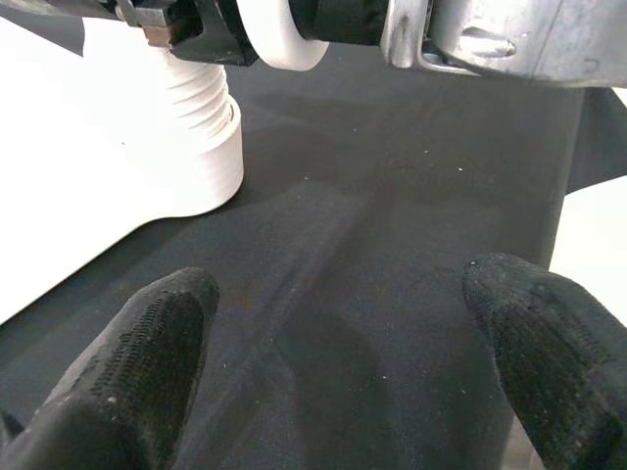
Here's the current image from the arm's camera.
[INFO] threaded socket pixel: (x=202, y=126)
[INFO] range to the point at (x=427, y=88): 279 mm.
